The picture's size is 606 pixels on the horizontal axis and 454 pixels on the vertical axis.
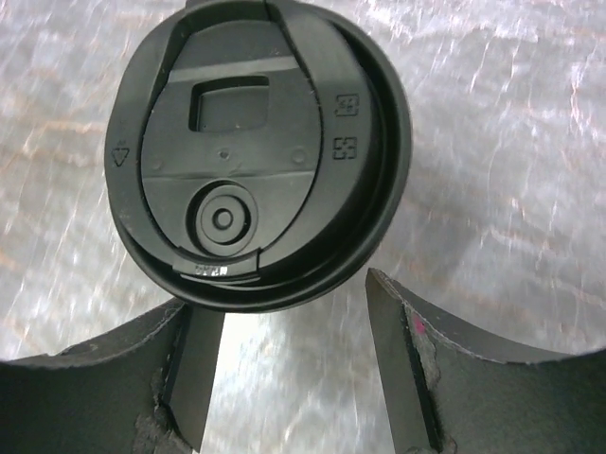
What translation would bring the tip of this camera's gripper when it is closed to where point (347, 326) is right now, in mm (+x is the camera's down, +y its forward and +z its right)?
(27, 29, 24)

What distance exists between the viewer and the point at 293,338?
7.19 inches

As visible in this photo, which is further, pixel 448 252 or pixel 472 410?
pixel 448 252

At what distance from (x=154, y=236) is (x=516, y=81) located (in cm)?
18.3

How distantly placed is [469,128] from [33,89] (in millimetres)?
278

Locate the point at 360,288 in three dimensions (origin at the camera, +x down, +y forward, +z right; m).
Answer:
(0.029, 0.180, 0.029)

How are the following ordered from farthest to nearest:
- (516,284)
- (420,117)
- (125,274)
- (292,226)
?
(125,274)
(420,117)
(516,284)
(292,226)

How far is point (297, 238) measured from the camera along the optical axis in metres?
0.083

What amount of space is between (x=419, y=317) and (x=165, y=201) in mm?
71

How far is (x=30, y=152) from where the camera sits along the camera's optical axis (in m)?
0.241

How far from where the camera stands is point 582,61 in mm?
175

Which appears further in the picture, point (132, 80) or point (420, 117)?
point (420, 117)

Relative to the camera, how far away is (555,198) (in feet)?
0.549

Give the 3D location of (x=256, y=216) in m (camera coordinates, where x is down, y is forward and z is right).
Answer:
(-0.003, 0.086, -0.010)

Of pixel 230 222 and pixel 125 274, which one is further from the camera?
pixel 125 274

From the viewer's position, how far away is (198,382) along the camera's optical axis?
107mm

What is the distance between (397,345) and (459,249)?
0.278 ft

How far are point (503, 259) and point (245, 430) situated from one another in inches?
5.79

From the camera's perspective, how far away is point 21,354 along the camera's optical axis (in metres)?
0.216

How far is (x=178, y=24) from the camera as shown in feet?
0.316

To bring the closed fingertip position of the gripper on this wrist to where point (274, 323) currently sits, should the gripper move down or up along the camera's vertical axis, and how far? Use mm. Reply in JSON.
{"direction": "down", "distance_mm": 27}

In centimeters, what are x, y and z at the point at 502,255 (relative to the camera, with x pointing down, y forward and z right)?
(1.3, 16.8, 9.2)

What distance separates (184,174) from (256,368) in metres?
0.125

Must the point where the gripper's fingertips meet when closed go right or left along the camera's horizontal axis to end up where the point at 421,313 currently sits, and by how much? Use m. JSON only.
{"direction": "right", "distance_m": 0.033}

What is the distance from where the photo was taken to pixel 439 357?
0.075 meters

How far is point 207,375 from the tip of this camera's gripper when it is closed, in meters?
0.050

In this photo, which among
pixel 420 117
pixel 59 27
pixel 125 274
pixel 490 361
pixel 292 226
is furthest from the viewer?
pixel 59 27
